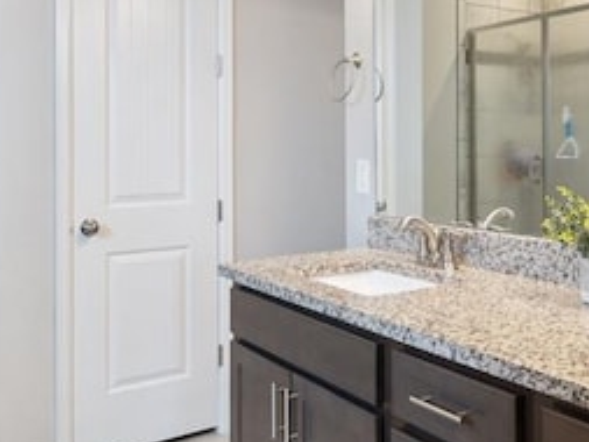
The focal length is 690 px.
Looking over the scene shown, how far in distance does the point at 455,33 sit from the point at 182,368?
185 cm

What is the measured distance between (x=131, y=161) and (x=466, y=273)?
5.02 feet

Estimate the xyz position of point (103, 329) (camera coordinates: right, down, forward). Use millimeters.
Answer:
(-737, 412, 2900)

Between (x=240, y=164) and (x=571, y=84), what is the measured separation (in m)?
1.66

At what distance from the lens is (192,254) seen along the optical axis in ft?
10.00

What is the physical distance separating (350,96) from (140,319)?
127 cm

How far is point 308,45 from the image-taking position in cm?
323

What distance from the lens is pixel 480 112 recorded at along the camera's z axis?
2.03 m

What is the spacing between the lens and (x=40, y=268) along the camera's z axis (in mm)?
2769

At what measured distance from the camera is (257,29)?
3.08m

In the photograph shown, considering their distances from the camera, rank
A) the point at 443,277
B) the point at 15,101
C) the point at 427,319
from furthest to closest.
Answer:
the point at 15,101 → the point at 443,277 → the point at 427,319

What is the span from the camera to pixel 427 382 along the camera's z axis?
1.34 meters

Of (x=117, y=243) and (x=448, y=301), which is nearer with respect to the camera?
(x=448, y=301)

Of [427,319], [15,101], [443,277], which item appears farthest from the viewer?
[15,101]

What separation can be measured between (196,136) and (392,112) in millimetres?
1030

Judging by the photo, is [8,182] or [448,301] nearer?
[448,301]

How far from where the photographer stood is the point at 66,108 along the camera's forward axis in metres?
2.74

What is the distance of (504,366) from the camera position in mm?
1146

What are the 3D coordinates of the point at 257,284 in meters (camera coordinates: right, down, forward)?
(-0.09, 0.16, 1.91)

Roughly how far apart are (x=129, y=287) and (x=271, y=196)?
2.36 feet

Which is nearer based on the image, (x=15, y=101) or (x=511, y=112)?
(x=511, y=112)

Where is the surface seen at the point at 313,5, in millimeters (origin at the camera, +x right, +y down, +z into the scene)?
(94, -1028, 3213)

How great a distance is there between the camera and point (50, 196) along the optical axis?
2.76 meters
